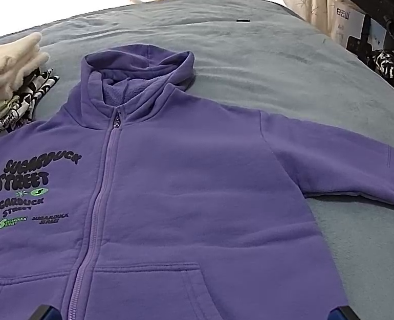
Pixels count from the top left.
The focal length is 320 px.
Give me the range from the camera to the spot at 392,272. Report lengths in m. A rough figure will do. about 0.27 metres
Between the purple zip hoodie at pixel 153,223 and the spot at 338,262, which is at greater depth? the purple zip hoodie at pixel 153,223
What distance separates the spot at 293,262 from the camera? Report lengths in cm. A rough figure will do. about 29 centimetres
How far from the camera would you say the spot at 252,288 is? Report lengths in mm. about 262 millimetres
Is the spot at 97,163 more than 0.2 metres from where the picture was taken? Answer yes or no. yes
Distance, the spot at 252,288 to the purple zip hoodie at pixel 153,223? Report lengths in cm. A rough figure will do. about 13 centimetres
